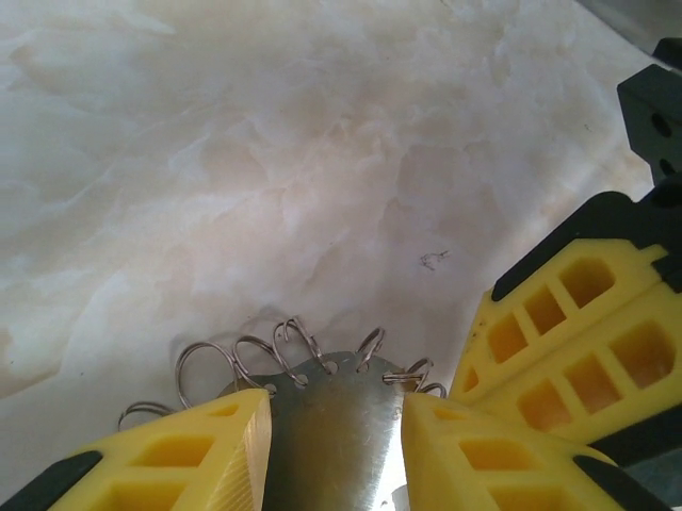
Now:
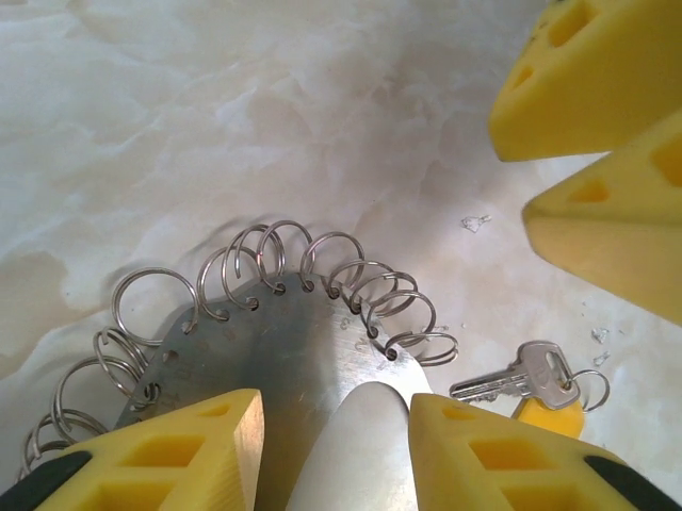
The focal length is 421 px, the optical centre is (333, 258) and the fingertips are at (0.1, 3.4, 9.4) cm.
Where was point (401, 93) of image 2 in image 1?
[358, 130]
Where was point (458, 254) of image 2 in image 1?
[418, 293]
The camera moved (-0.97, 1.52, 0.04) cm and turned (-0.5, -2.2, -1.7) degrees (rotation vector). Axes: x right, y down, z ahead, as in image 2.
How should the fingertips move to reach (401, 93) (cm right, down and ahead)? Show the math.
In image 1: (358, 130)
Lens distortion: small
Corrected for the turn = (358, 130) rotated by (0.5, 2.2, 1.7) degrees = (378, 127)
Parallax in y = 127 − 93 = 34 px
Pixels from centre = 127 − 258 = -131 px
Depth = (focal length × move down − pixels from centre × move ahead) ÷ parallax = (421 × 1.52 − (-131) × 0.04) ÷ 34 = (639.92 − (-5.24)) ÷ 34 = 645.16 ÷ 34 = 19.0 cm
Right of the camera = (x − centre x) × depth ÷ focal length = (401 − 333) × 19.0 ÷ 421 = 3.1 cm
Down from the camera = (y − centre y) × depth ÷ focal length = (93 − 258) × 19.0 ÷ 421 = -7.4 cm
From the fingertips = (right, down, depth) − fingertips = (3.1, -7.4, 19.0) − (0.1, 3.4, 9.4) = (3.0, -10.8, 9.6) cm
Would closing now pinch that exact spot? no
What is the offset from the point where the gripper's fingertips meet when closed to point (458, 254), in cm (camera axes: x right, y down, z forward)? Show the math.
In image 1: (418, 293)
Lens distortion: small
Corrected for the turn = (418, 293) rotated by (0.5, 2.2, 1.7) degrees = (434, 292)
Parallax in y = 292 − 254 = 38 px
Pixels from centre = 292 − 258 = 34 px
Depth = (focal length × move down − pixels from centre × move ahead) ÷ parallax = (421 × 1.52 − 34 × 0.04) ÷ 38 = (639.92 − 1.36) ÷ 38 = 638.56 ÷ 38 = 16.8 cm
Right of the camera = (x − centre x) × depth ÷ focal length = (458 − 333) × 16.8 ÷ 421 = 5.0 cm
Down from the camera = (y − centre y) × depth ÷ focal length = (254 − 258) × 16.8 ÷ 421 = -0.2 cm
From the fingertips = (right, down, depth) − fingertips = (5.0, -0.2, 16.8) − (0.1, 3.4, 9.4) = (4.9, -3.6, 7.4) cm
Would closing now pinch that exact spot? no
